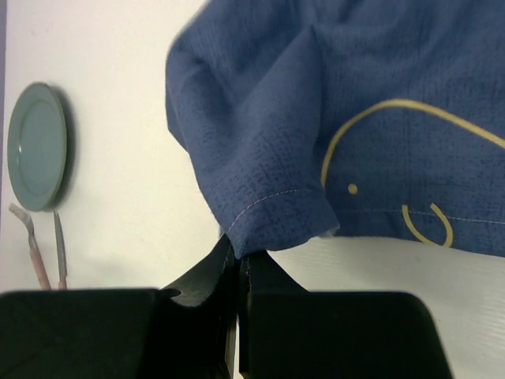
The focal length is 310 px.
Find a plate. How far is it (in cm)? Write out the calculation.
Pixel: (37, 128)
Endpoints: (37, 83), (37, 210)
Size in the image = 210 - 83 = 127 px
Physical size: about 22.0 cm
Depth = focal length * physical size / size in the image = 310 * 22.0 / 127 = 53.7 cm
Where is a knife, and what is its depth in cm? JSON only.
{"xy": [60, 244], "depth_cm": 51.2}
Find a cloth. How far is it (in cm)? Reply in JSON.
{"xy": [348, 118], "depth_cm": 23.0}
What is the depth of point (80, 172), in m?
0.475
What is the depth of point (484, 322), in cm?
19.9
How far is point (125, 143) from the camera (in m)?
0.405
